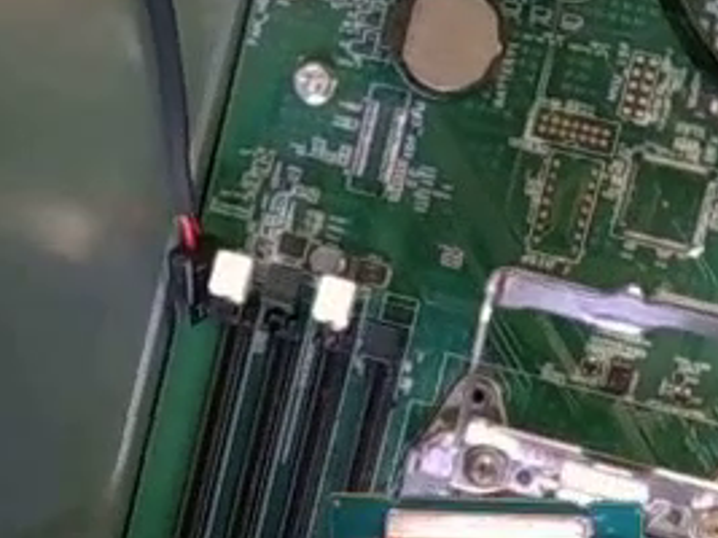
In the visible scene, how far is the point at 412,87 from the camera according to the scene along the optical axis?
215 mm

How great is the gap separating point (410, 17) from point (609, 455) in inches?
3.74

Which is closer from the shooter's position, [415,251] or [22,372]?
[22,372]

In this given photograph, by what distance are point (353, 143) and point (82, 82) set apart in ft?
0.23

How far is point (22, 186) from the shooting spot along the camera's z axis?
0.15 metres

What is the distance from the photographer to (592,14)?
210mm

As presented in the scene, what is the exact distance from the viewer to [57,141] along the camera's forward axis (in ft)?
0.51

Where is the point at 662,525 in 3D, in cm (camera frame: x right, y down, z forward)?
(5.9, 5.0, 20.2)

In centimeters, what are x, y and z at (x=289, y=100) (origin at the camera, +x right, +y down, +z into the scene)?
(-1.4, -3.4, 21.9)

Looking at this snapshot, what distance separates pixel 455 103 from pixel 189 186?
0.06 metres

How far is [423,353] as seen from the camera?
0.703 ft

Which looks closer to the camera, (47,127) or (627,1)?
(47,127)

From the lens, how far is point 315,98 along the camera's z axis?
21.7cm

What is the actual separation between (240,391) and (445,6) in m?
0.09

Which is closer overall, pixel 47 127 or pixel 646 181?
pixel 47 127

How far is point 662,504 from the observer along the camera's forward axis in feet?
0.66

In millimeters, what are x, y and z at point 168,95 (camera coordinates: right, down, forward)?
(-34, -31, 192)

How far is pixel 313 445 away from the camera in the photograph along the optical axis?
21.4cm

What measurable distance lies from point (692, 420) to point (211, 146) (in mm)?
112

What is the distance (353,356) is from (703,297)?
0.07m

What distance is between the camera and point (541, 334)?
0.21 metres
